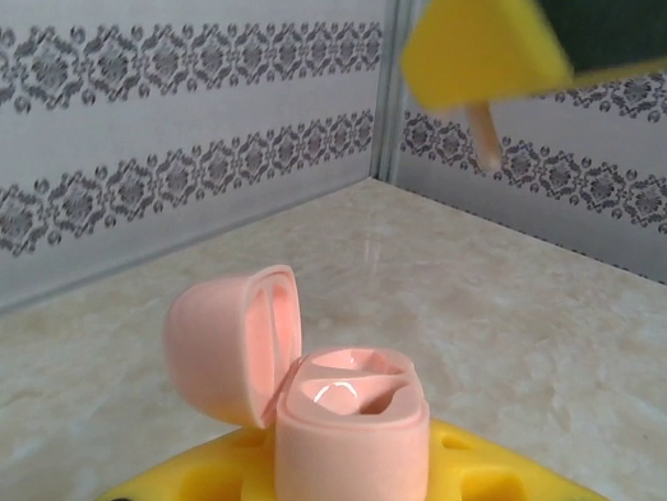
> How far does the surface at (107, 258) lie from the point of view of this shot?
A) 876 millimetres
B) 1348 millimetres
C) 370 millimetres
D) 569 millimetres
D) 569 millimetres
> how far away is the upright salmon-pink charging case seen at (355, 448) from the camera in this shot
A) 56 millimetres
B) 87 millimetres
A) 56 millimetres
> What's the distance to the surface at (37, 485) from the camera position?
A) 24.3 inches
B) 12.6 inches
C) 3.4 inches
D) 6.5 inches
B) 12.6 inches
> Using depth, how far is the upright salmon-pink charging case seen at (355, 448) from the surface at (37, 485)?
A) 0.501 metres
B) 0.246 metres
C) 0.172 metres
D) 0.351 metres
D) 0.351 metres
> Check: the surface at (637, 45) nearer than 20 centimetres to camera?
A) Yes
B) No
A) Yes
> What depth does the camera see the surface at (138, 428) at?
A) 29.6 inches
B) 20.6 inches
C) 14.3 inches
C) 14.3 inches
